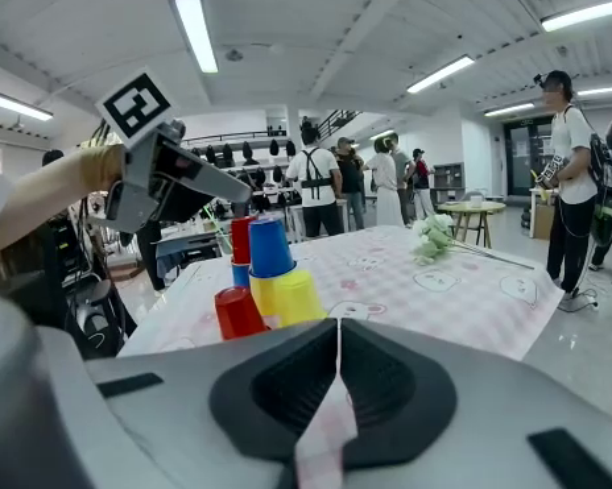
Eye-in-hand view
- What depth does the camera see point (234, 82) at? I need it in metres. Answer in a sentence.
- The distance between the lens and point (234, 82) is 2.63 meters.
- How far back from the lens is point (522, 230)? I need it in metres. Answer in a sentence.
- From the look of it, point (522, 230) is 2.17 meters from the camera.
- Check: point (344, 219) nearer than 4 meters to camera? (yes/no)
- yes
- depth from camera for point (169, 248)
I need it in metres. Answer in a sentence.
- The distance from the camera to point (169, 248) is 1.95 meters.
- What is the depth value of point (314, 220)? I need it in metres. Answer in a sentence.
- Measured from the camera, point (314, 220) is 2.27 meters away.
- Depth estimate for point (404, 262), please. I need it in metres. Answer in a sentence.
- In camera coordinates, point (404, 262) has a depth of 0.43 meters.
